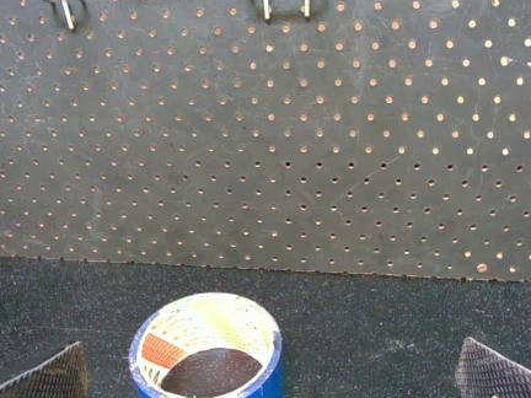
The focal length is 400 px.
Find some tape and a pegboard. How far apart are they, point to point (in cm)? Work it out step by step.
Tape: at (214, 321), depth ≈ 28.2 cm
Pegboard: at (391, 136), depth ≈ 30.8 cm
Gap in the image plane ≈ 18.8 cm
Depth gap = 30.8 − 28.2 = 2.6 cm
Total distance = √(gap in the image plane² + depth gap²) = √(18.8² + 2.6²) = 19.0 cm
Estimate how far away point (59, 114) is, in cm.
34.3
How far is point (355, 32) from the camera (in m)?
0.28
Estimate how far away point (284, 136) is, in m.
0.32
